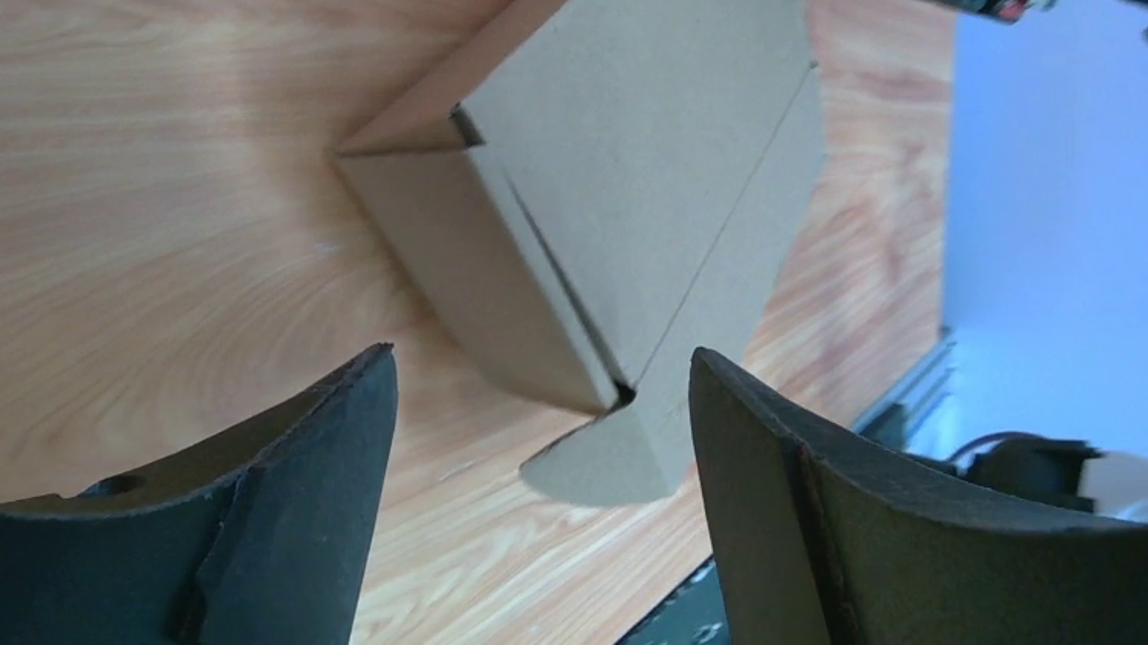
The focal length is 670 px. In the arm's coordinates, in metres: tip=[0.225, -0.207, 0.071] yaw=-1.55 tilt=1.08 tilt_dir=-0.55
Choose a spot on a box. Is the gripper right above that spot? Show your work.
Box: pixel (582, 175)
Going straight down, the gripper lands at: (380, 330)
Gap right in the picture: about 0.018 m
Gap up in the picture: about 0.043 m
Picture right, in the arm's axes = (cos(yaw), sin(yaw)) = (cos(-1.55), sin(-1.55)) = (0.021, -1.000)
Picture up, in the arm's axes = (-sin(yaw), cos(yaw)) = (1.000, 0.021)
Move = gap right * picture right + gap up * picture up = 0.018 * (0.021, -1.000) + 0.043 * (1.000, 0.021) = (0.043, -0.017) m
New position = tip + move = (0.225, -0.207) + (0.043, -0.017) = (0.268, -0.224) m
Distance to move = sqrt(0.043^2 + (-0.017)^2) = 0.046 m
Lined up (within 0.02 m)? 0.046 >= 0.02, so no
